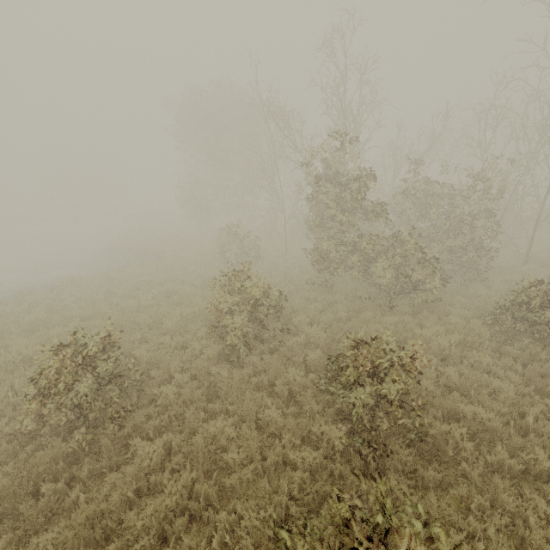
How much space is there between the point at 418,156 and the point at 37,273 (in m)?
26.2

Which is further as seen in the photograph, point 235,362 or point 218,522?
point 235,362

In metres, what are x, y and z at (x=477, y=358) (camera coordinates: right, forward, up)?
(5.26, 7.15, -2.18)

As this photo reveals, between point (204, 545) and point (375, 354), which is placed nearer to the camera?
point (204, 545)

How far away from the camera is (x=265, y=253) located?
19.1m

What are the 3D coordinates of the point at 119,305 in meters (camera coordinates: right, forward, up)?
(-6.66, 11.80, -1.31)

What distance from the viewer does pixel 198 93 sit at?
26625 millimetres

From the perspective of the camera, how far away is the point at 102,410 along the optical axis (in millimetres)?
6102

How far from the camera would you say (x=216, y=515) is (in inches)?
170

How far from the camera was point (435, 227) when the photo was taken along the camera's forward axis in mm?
13328

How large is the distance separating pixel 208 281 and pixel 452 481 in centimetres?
1142

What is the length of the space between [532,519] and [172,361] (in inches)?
293

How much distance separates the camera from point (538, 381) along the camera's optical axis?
21.2 feet

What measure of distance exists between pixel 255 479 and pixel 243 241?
46.6ft

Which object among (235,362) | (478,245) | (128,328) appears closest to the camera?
(235,362)

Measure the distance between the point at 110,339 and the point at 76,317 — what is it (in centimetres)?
668

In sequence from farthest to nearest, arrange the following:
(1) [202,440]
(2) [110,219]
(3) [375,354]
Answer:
(2) [110,219] > (3) [375,354] > (1) [202,440]

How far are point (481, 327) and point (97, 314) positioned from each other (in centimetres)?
1368

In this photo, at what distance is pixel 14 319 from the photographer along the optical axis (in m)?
11.3

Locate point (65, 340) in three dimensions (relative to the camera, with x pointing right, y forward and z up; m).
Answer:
(-6.47, 8.51, -2.03)

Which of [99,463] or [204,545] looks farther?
[99,463]
